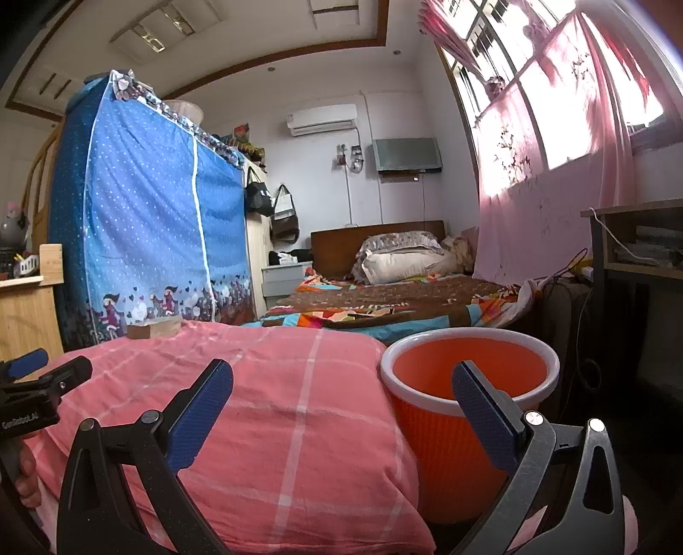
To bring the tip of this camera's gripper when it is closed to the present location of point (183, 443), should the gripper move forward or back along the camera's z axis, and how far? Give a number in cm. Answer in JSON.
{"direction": "back", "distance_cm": 6.7}

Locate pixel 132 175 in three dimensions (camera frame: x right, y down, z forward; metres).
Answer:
(-0.895, -0.475, 0.806)

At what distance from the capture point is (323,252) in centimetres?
267.6

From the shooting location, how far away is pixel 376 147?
254.5 centimetres

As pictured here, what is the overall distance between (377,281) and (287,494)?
1.964m

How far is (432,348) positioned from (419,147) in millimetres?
2707

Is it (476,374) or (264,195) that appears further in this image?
(264,195)

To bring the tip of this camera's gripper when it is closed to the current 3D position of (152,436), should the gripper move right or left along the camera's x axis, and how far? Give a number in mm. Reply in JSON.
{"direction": "left", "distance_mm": 55}

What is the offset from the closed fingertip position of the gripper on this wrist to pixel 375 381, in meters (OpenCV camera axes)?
(0.047, 0.085, 0.187)

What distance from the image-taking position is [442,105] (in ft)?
6.669

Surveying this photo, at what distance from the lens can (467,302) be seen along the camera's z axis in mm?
1037

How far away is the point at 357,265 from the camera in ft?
7.880

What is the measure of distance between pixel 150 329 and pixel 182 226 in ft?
3.039

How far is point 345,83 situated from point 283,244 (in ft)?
7.122

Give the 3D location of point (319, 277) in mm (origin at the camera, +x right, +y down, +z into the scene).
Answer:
(-173, -71, 2431)

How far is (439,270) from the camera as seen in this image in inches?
81.61

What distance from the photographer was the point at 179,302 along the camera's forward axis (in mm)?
1108

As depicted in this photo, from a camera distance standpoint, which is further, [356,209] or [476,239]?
[356,209]

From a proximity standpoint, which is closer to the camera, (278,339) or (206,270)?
(278,339)

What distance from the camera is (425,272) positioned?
6.793 feet

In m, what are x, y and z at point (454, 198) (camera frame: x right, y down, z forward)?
(1.139, -0.845, 2.304)

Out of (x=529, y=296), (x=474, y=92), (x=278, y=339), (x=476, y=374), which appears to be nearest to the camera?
(x=476, y=374)

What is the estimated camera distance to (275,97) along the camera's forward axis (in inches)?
104.16

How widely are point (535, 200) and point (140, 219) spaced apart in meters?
1.916

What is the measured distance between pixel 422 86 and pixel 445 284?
2.556 meters

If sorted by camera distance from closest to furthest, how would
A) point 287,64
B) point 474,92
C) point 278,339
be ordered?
1. point 278,339
2. point 474,92
3. point 287,64

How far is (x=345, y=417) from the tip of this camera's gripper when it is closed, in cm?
13.8
